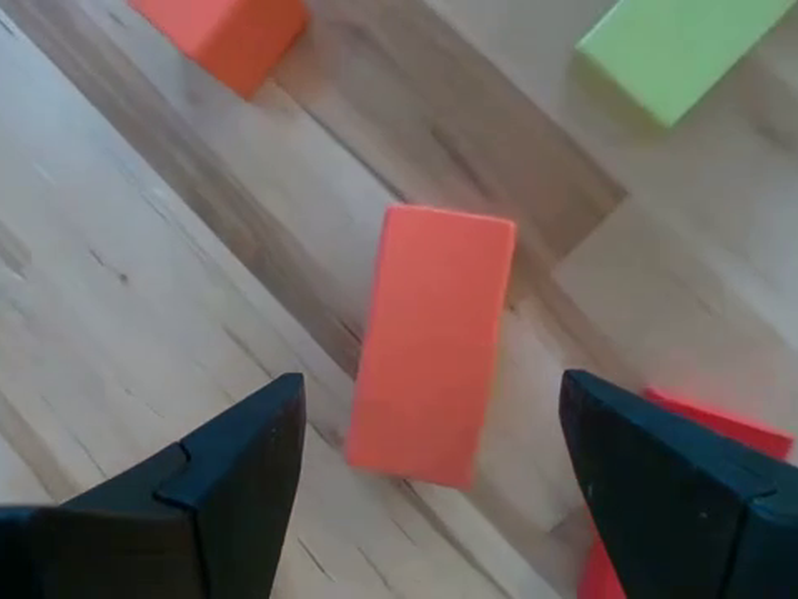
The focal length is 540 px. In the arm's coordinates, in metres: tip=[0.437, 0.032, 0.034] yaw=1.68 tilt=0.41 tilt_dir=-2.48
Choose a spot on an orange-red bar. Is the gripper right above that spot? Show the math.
Orange-red bar: pixel (431, 343)
Where the gripper would land: (446, 384)
Gap right in the picture ≈ -0.003 m
Gap up in the picture ≈ 0.008 m
Picture right, in the arm's axes = (cos(yaw), sin(yaw)) = (cos(1.68), sin(1.68)) = (-0.109, 0.994)
Picture up, in the arm's axes = (-sin(yaw), cos(yaw)) = (-0.994, -0.109)
Move = gap right * picture right + gap up * picture up = -0.003 * (-0.109, 0.994) + 0.008 * (-0.994, -0.109) = (-0.008, -0.004) m
Goal = tip + move = (0.437, 0.032) + (-0.008, -0.004) = (0.429, 0.028) m
Distance to move = sqrt((-0.008)^2 + (-0.004)^2) = 0.009 m
Lined up (within 0.02 m)? 0.009 < 0.02, so yes
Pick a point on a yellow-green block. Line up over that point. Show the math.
Yellow-green block: pixel (677, 52)
Where the gripper would land: (446, 384)
Gap right in the picture ≈ 0.051 m
Gap up in the picture ≈ 0.075 m
Picture right, in the arm's axes = (cos(yaw), sin(yaw)) = (cos(1.68), sin(1.68)) = (-0.109, 0.994)
Picture up, in the arm's axes = (-sin(yaw), cos(yaw)) = (-0.994, -0.109)
Move = gap right * picture right + gap up * picture up = 0.051 * (-0.109, 0.994) + 0.075 * (-0.994, -0.109) = (-0.080, 0.043) m
Goal = tip + move = (0.437, 0.032) + (-0.080, 0.043) = (0.357, 0.075) m
Distance to move = sqrt((-0.080)^2 + 0.043^2) = 0.091 m
Lined up before the move (within 0.02 m)? 0.091 >= 0.02, so no
